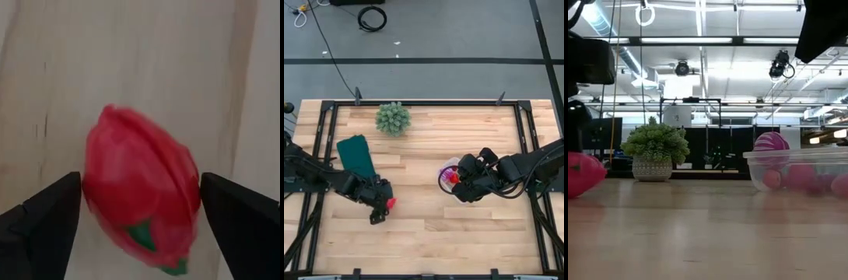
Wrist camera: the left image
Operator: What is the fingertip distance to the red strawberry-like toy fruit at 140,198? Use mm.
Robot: 15 mm.
